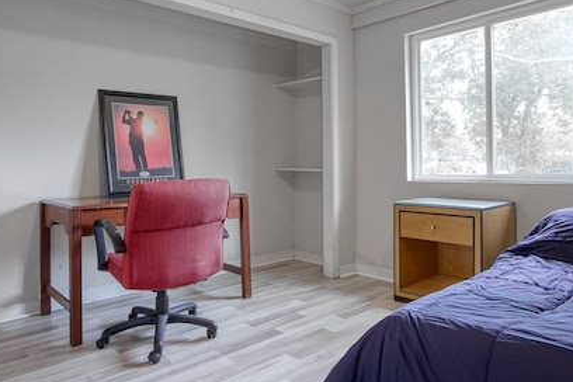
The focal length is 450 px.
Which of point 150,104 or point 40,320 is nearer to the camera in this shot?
point 40,320

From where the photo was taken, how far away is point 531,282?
1720 millimetres

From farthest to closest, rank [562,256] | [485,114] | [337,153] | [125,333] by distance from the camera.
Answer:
[337,153] > [485,114] > [125,333] > [562,256]

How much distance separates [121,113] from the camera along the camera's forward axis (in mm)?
3439

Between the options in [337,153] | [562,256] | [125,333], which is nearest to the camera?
[562,256]

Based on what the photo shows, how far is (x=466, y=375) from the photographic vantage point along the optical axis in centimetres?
116

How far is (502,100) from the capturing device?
3.33 meters

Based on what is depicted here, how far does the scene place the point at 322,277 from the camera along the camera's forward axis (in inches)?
160

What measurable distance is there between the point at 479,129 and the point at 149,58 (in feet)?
8.90

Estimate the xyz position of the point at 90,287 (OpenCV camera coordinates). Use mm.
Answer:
(-1484, 722, 3366)

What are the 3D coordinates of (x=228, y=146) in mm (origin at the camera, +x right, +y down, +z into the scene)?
(-555, -425, 4191)

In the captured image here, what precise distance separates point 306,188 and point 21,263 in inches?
104

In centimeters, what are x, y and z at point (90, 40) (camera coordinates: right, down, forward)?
(-149, -115, 329)

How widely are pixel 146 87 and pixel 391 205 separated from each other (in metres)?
2.33

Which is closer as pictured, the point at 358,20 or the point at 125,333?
the point at 125,333

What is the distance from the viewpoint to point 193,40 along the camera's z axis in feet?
12.8

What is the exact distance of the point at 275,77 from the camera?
457 centimetres

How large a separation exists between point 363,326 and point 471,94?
1.98 m

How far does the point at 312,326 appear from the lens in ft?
9.45

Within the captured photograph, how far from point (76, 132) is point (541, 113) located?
131 inches

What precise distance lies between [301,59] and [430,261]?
246cm

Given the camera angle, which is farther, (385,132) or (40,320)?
(385,132)

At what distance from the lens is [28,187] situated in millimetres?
3055
